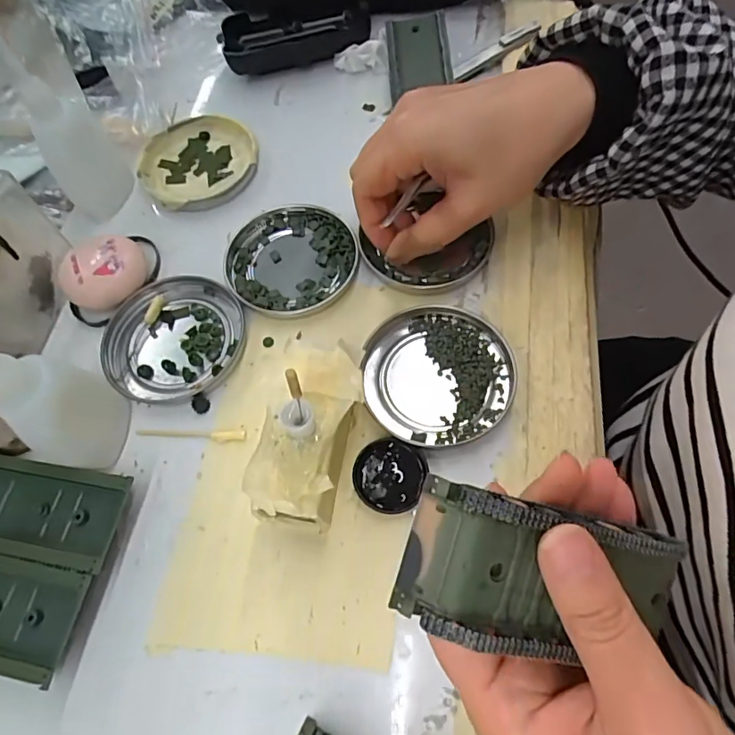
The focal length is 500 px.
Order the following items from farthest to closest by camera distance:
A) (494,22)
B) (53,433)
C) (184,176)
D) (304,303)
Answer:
(494,22)
(184,176)
(304,303)
(53,433)

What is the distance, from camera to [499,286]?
28.8 centimetres

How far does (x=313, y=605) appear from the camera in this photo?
22.4cm

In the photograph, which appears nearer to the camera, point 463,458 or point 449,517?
point 449,517

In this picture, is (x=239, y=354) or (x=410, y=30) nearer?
(x=239, y=354)

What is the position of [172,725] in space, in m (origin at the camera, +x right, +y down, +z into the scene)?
(-0.082, 0.150, 0.210)

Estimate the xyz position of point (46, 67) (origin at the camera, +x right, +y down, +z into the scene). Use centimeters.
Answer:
(-24.8, -23.2, 38.8)

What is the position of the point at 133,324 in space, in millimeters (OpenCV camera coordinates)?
(-137, -25, 294)

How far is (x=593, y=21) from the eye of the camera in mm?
238

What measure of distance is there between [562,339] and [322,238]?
153 mm

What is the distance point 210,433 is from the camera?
0.856ft

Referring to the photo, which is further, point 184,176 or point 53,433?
point 184,176

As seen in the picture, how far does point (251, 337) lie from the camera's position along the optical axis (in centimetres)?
28.5

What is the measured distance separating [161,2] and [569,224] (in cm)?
38.7

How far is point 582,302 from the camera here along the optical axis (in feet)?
0.916

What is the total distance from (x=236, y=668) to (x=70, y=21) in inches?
17.99

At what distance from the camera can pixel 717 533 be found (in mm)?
192

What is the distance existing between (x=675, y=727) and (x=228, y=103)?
42.2 centimetres

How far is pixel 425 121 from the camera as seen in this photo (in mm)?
242

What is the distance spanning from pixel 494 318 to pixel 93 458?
223mm

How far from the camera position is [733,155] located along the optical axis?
11.14 inches

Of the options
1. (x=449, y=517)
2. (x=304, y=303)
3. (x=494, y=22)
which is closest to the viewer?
(x=449, y=517)

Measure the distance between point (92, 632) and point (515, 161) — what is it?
0.976 feet
